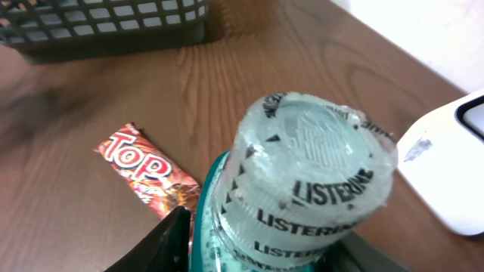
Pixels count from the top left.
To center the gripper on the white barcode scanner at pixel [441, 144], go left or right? right
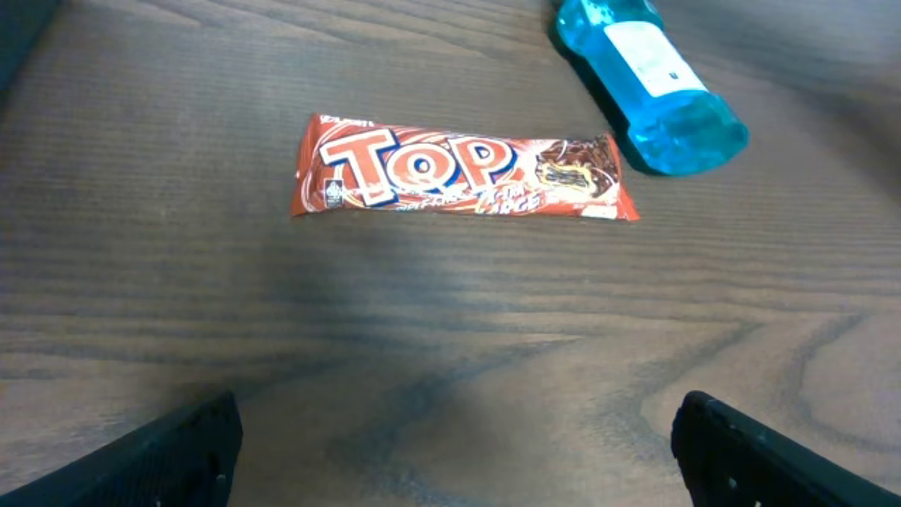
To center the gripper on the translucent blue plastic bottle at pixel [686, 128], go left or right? right
